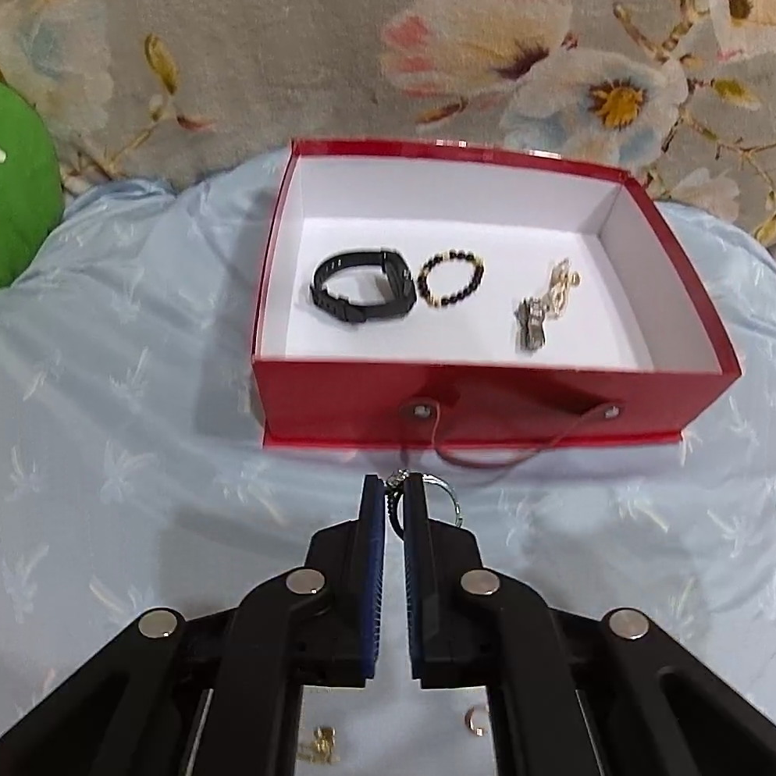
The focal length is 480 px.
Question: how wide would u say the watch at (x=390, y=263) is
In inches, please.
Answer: 3 inches.

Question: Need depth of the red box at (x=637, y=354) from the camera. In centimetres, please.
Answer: 39 centimetres.

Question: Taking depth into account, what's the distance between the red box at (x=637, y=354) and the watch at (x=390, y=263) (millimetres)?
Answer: 231 millimetres.

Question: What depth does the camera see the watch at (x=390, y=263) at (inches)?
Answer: 14 inches.

